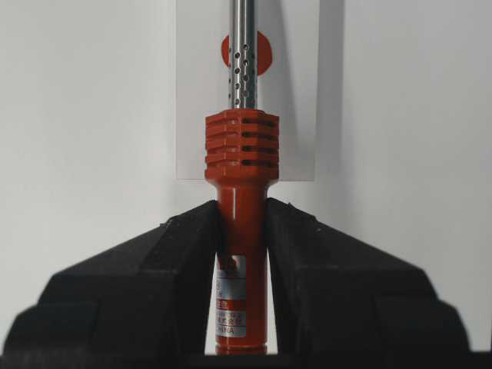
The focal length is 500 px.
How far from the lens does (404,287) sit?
7.9 cm

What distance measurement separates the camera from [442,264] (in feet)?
0.72

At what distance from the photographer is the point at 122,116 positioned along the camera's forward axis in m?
0.21

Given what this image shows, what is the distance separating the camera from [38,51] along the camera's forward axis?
0.21 m

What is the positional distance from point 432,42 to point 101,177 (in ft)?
0.50

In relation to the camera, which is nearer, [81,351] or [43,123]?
[81,351]

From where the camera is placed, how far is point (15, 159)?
0.21 meters

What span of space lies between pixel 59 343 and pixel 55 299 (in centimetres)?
1.1

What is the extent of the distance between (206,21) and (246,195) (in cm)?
7.3

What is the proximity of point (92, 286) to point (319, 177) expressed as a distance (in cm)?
14.8

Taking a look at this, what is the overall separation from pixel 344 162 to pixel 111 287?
0.15 metres

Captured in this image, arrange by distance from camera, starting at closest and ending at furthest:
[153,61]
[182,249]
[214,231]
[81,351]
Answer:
1. [81,351]
2. [182,249]
3. [214,231]
4. [153,61]

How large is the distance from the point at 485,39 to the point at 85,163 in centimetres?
17.8

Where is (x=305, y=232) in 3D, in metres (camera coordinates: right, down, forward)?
(0.014, 0.009, 0.113)

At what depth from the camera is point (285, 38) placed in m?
0.19

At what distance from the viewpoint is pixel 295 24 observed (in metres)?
0.19

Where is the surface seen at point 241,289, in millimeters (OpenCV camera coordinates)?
(0, 30, 151)

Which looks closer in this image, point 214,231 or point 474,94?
point 214,231

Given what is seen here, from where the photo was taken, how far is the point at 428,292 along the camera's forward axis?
3.12 inches

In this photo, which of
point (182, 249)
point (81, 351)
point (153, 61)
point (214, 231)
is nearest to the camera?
point (81, 351)

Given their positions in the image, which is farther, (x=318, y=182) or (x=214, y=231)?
(x=318, y=182)

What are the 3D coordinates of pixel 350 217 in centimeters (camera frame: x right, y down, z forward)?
(4.6, 1.1, 21.6)

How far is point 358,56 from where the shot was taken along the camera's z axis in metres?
0.21
